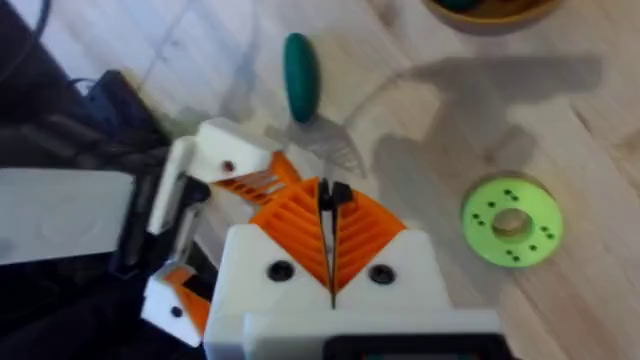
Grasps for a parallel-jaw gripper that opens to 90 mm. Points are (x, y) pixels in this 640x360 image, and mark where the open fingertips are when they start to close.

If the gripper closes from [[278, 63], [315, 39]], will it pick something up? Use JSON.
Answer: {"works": true}

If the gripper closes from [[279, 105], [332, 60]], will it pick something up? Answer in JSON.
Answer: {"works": true}

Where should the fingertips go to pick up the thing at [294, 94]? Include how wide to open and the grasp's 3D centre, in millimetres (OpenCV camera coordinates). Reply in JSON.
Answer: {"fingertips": [[281, 82], [328, 75]], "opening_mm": 53, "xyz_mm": [-21, -102, 389]}

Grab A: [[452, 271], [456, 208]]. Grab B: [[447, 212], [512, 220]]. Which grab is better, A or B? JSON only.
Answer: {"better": "B", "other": "finger_hits_object"}

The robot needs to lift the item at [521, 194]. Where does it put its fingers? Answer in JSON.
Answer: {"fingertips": [[457, 239], [509, 219]]}

